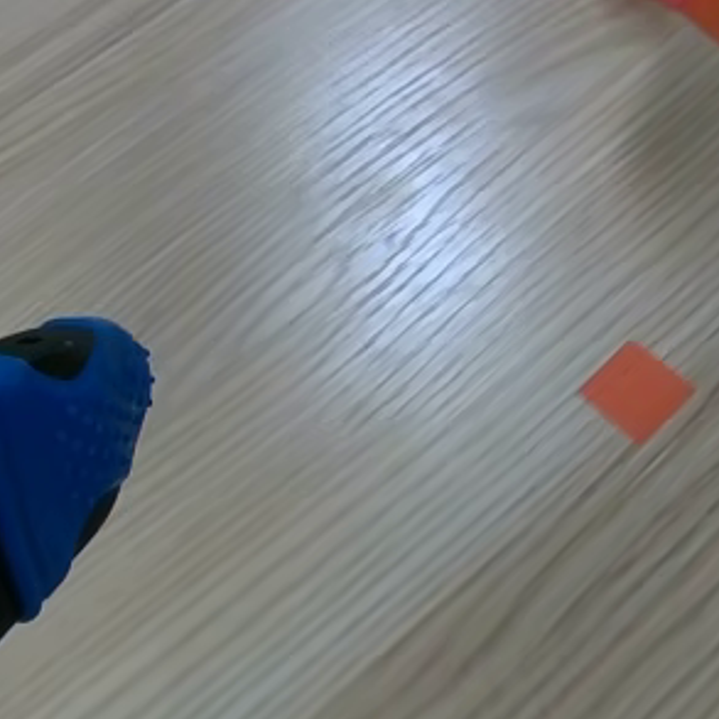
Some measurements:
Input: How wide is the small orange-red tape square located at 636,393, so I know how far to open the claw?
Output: roughly 2.0 cm
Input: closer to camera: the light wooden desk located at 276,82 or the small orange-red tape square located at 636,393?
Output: the small orange-red tape square
